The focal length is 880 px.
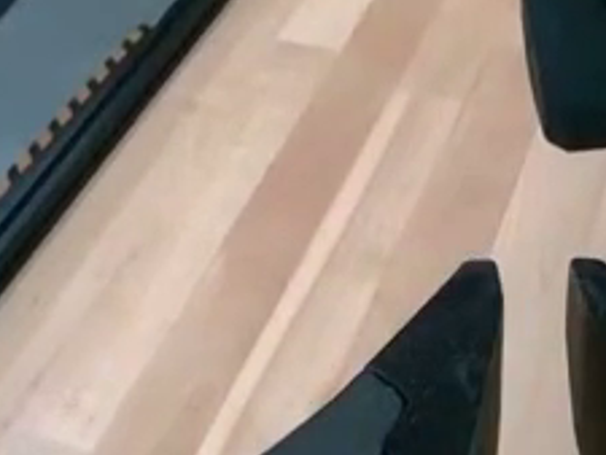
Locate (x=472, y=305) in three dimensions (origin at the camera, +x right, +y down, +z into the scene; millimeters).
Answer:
(18, 8, 90)

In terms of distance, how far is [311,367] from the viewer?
431mm

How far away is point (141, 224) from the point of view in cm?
50.6

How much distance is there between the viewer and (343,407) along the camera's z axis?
0.229 ft

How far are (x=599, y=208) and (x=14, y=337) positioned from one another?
308 millimetres

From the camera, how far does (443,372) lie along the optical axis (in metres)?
0.074

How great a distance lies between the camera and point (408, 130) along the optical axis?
0.512m

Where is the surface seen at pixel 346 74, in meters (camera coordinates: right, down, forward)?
(0.029, -0.098, 0.551)

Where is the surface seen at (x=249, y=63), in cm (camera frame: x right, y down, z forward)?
(-3.3, -10.7, 57.4)

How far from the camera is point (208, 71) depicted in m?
0.577

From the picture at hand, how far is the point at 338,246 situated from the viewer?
1.545 feet

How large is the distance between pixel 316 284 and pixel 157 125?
6.40 inches

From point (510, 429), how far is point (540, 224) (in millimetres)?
115

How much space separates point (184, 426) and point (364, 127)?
0.648ft

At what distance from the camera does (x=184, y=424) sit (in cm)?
42.8

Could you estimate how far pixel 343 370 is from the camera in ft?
1.397

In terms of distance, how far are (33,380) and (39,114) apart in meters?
1.555

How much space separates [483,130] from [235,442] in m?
0.220
